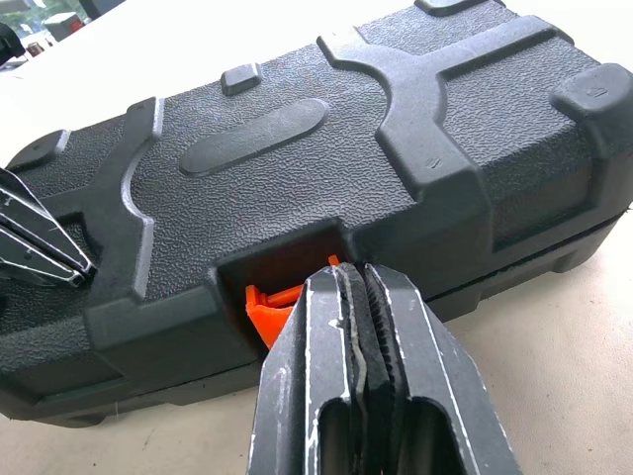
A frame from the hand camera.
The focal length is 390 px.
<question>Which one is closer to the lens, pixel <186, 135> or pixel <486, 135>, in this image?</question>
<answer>Pixel <486, 135>.</answer>
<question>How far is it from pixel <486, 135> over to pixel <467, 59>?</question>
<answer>Approx. 3.7 cm.</answer>
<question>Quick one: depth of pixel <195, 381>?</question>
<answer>Approx. 12.4 cm.</answer>
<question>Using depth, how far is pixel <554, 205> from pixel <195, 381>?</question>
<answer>Approx. 12.0 cm.</answer>
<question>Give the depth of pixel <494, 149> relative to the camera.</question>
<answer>Approx. 10.4 cm.</answer>
